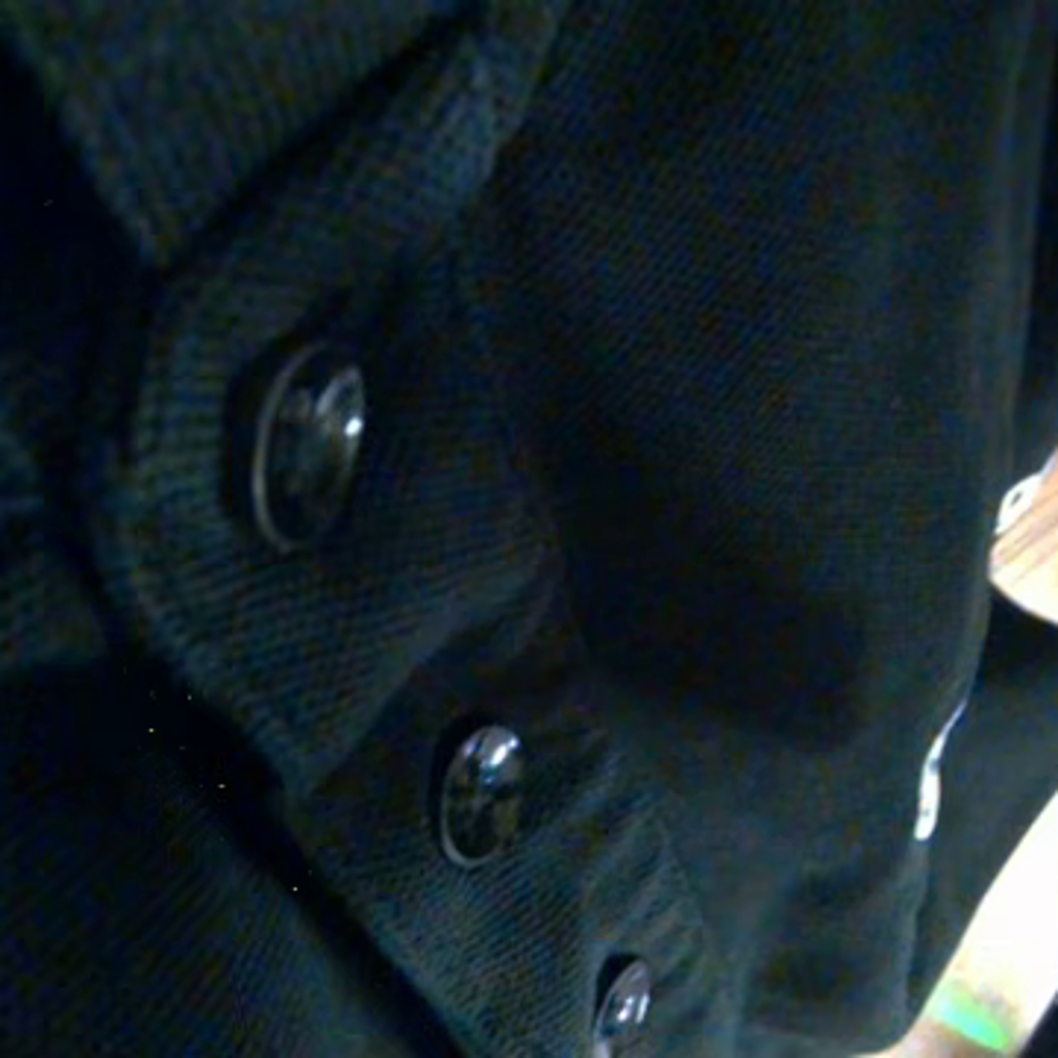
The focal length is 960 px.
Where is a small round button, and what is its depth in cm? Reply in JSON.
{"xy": [480, 789], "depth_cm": 7.7}
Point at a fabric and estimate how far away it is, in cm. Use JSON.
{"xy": [703, 245], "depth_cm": 7.8}
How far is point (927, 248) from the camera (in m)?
0.095
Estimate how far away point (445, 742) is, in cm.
7.5
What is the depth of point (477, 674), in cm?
7.7
